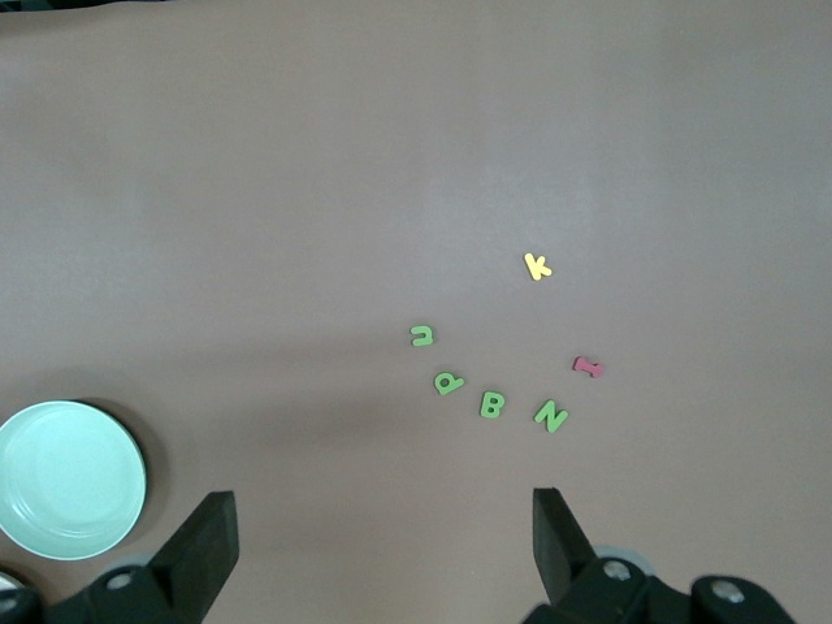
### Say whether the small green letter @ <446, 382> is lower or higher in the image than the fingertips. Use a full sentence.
The small green letter @ <446, 382> is higher in the image.

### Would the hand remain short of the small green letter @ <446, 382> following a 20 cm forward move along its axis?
Yes.

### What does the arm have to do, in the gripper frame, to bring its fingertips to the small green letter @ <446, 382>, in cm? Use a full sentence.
In the gripper's own frame, the offset from the fingertips to the small green letter @ <446, 382> is 4.9 cm right, 7.5 cm down and 44.1 cm forward.

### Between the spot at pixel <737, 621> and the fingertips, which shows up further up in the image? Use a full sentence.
The fingertips are further up in the image.

